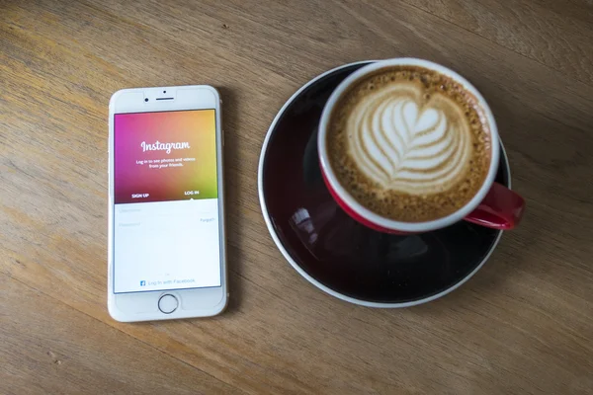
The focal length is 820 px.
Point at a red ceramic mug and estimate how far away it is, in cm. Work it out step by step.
Position in the image: (475, 210)
Edges: (321, 116), (519, 218)
Span in the image = sqrt((519 - 321)^2 + (218 - 116)^2) = 223 px
Physical span: about 11.7 cm
Depth = focal length * physical span / span in the image = 820 * 11.7 / 223 = 43.0 cm
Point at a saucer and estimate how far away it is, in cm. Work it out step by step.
Position in the image: (341, 235)
Edges: (264, 144), (444, 294)
Span in the image = sqrt((444 - 264)^2 + (294 - 144)^2) = 234 px
Physical span: about 13.6 cm
Depth = focal length * physical span / span in the image = 820 * 13.6 / 234 = 47.7 cm
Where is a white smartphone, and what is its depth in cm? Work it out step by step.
Position in the image: (165, 203)
Edges: (165, 87), (165, 318)
Span in the image = 318 - 87 = 231 px
Physical span: about 14.2 cm
Depth = focal length * physical span / span in the image = 820 * 14.2 / 231 = 50.4 cm
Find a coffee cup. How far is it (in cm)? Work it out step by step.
Position in the image: (414, 149)
Edges: (329, 98), (521, 216)
Span in the image = sqrt((521 - 329)^2 + (216 - 98)^2) = 225 px
Physical span: about 11.7 cm
Depth = focal length * physical span / span in the image = 820 * 11.7 / 225 = 42.6 cm
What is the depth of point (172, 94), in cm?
51.4
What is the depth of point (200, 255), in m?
0.50
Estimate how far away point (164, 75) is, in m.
0.52
